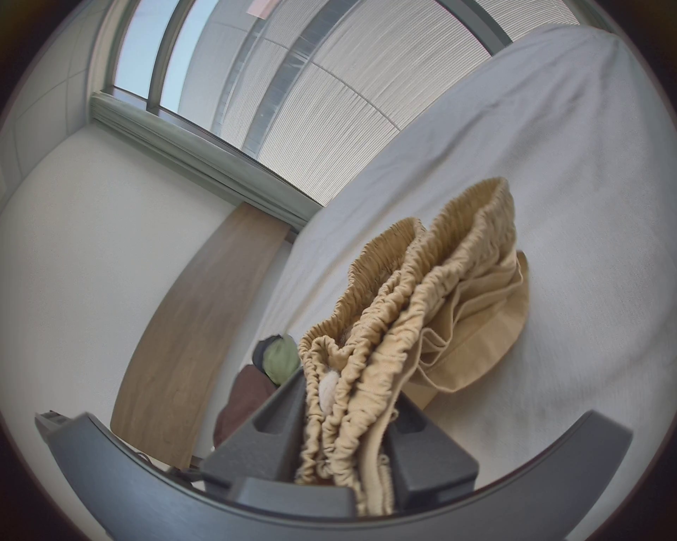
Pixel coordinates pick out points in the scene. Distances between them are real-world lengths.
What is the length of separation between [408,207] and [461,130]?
22.7cm

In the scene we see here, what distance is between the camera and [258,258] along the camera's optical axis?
3.397 ft

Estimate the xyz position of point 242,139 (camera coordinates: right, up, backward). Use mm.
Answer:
(-625, 861, -952)

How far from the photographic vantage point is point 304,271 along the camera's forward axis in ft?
2.143

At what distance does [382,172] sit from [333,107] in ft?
1.918

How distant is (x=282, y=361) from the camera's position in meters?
0.333

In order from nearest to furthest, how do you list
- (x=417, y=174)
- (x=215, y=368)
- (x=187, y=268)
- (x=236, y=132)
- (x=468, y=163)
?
1. (x=468, y=163)
2. (x=417, y=174)
3. (x=215, y=368)
4. (x=187, y=268)
5. (x=236, y=132)

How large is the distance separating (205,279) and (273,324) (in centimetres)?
51.6

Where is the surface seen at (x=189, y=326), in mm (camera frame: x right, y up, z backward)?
(-679, -255, -674)

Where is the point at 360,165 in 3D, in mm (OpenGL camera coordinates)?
(134, 621, -987)

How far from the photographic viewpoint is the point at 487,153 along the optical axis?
0.195 meters

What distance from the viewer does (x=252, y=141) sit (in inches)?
37.88

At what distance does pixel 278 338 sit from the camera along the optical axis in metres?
0.425

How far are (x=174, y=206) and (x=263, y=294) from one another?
84.1cm

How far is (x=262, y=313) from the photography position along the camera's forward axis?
3.078ft

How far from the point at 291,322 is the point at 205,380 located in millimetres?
576

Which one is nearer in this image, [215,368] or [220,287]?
[215,368]

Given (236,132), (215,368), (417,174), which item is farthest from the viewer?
(236,132)

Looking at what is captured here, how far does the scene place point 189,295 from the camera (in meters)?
0.732

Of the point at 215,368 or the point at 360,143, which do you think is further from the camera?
the point at 360,143

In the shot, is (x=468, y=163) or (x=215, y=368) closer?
(x=468, y=163)

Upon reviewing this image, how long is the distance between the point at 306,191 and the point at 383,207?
3.045 feet

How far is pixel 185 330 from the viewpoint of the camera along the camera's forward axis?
2.149ft
